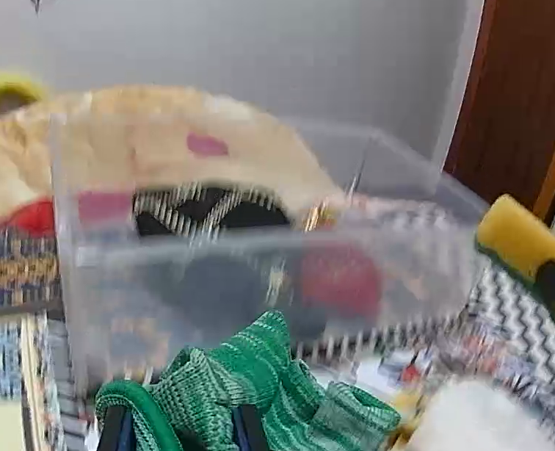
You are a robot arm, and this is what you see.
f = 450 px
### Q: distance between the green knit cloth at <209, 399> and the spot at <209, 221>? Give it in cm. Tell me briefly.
Estimated: 15.2 cm.

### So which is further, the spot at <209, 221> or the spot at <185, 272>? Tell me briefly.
I think the spot at <209, 221>.

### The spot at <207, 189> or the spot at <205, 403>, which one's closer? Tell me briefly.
That would be the spot at <205, 403>.

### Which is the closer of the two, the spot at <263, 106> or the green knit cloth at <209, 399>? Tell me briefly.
The green knit cloth at <209, 399> is in front.

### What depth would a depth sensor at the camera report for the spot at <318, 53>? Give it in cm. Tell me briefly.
184.0 cm or so.

